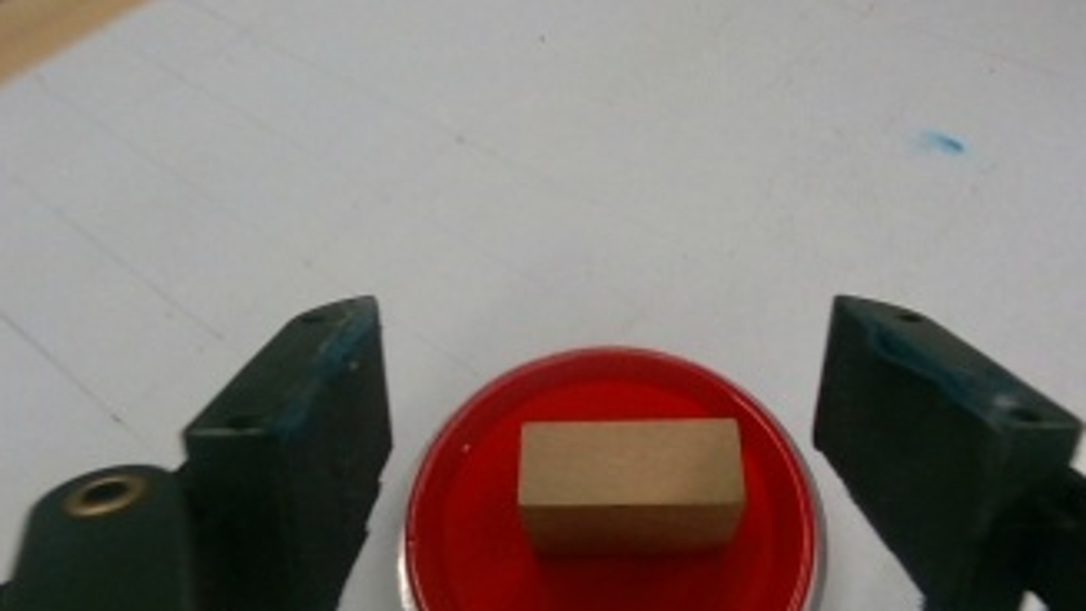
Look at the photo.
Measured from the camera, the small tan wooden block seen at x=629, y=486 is 0.113 m away.
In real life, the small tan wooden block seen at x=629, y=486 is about 0.035 m long.
